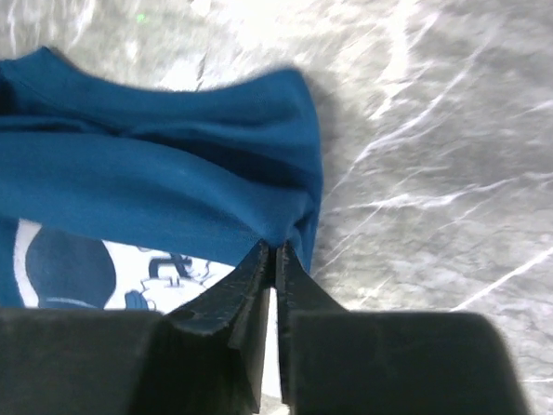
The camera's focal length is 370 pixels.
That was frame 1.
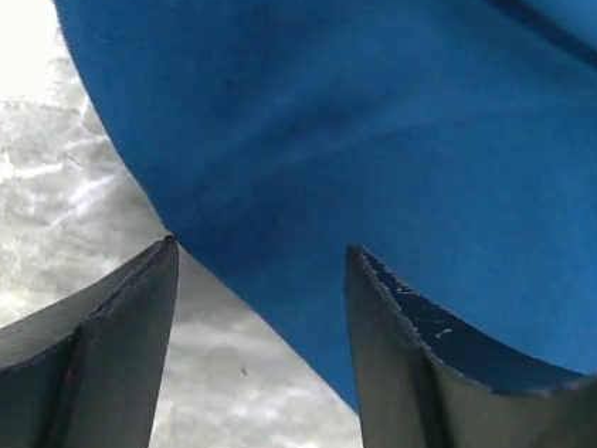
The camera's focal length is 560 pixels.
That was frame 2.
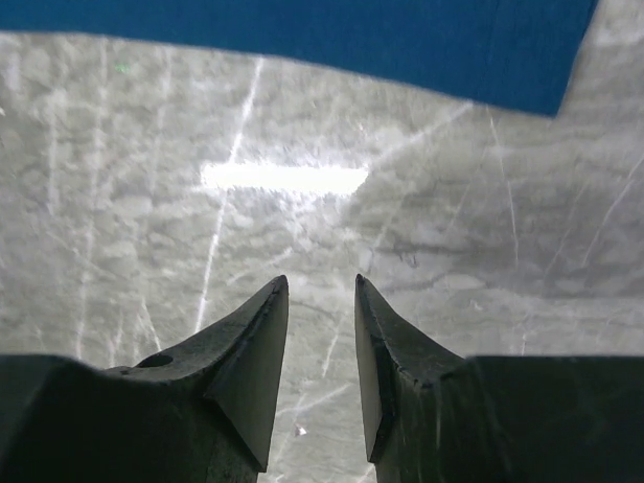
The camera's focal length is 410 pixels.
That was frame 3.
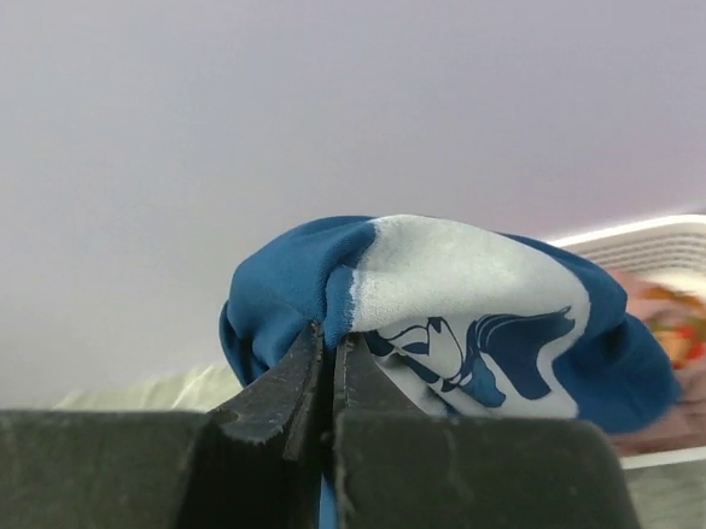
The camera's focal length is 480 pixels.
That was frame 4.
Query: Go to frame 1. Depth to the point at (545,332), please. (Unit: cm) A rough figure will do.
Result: Looks like 21 cm.
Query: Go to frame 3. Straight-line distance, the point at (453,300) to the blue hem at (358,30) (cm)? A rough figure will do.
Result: 11 cm
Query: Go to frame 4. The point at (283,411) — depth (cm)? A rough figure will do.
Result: About 8 cm from the camera.
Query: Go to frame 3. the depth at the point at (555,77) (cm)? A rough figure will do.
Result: About 13 cm.
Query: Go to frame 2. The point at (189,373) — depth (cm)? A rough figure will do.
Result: 19 cm, roughly.
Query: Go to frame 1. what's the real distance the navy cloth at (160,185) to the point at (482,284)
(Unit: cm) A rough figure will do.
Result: They're about 18 cm apart.
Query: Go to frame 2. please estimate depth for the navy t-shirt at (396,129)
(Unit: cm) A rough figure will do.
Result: Roughly 15 cm.
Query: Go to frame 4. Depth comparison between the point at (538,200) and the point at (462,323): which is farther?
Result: The more distant is the point at (538,200).
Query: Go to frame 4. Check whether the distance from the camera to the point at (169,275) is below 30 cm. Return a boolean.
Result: false
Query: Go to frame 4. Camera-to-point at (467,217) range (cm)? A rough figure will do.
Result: 49 cm, roughly.
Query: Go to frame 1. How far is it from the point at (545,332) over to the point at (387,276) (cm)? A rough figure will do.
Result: roughly 10 cm
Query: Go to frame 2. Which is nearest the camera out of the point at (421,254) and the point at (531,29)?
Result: Pretty sure it's the point at (531,29).
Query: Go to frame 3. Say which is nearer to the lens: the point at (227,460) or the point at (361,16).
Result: The point at (227,460).
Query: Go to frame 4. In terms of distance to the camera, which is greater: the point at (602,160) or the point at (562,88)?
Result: My answer is the point at (602,160).
